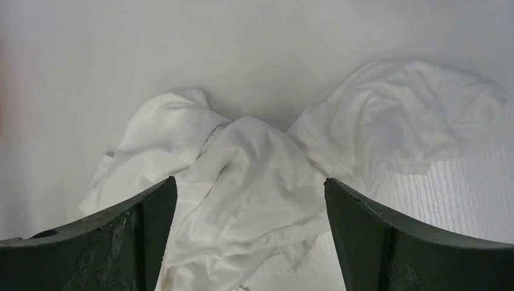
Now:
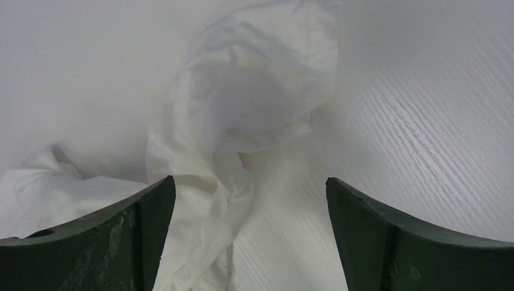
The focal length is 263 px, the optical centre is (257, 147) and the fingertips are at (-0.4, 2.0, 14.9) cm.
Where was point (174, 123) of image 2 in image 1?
[331, 123]
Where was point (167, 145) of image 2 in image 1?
[324, 137]
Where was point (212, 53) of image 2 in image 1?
[390, 85]
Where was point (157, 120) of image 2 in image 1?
[316, 112]
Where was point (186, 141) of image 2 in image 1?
[344, 142]
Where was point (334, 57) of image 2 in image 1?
[477, 132]
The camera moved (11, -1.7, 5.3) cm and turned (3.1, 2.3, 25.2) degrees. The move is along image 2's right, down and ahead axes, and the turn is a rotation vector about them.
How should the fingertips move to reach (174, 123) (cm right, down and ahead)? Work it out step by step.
Same point in image 1: (331, 123)
Lens distortion: small
Corrected for the turn = (331, 123) rotated by (-3.1, -2.3, -25.2) degrees = (306, 111)
Disparity in x = 306 − 174 = 132 px
Pixels from centre = 306 − 257 = 49 px
Depth = (focal length × move right − pixels from centre × move ahead) / disparity = (263 × 11 − 49 × 5.3) / 132 = (2893 − 259.7) / 132 = 2633.3 / 132 = 19.9 cm
Right of the camera = (x − centre x) × depth / focal length = (174 − 257) × 19.9 / 263 = -6.3 cm
Down from the camera = (y − centre y) × depth / focal length = (123 − 147) × 19.9 / 263 = -1.8 cm
From the fingertips = (right, down, depth) − fingertips = (-6.3, -1.8, 19.9) − (-0.4, 2.0, 14.9) = (-5.9, -3.8, 5.0) cm
Between the fingers? no
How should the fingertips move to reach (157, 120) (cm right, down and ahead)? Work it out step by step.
Same point in image 1: (316, 112)
Lens distortion: small
Corrected for the turn = (316, 112) rotated by (-3.1, -2.3, -25.2) degrees = (288, 107)
Disparity in x = 288 − 157 = 131 px
Pixels from centre = 288 − 257 = 31 px
Depth = (focal length × move right − pixels from centre × move ahead) / disparity = (263 × 11 − 31 × 5.3) / 131 = (2893 − 164.3) / 131 = 2728.7 / 131 = 20.8 cm
Right of the camera = (x − centre x) × depth / focal length = (157 − 257) × 20.8 / 263 = -7.9 cm
Down from the camera = (y − centre y) × depth / focal length = (120 − 147) × 20.8 / 263 = -2.1 cm
From the fingertips = (right, down, depth) − fingertips = (-7.9, -2.1, 20.8) − (-0.4, 2.0, 14.9) = (-7.5, -4.1, 5.9) cm
Between the fingers? no
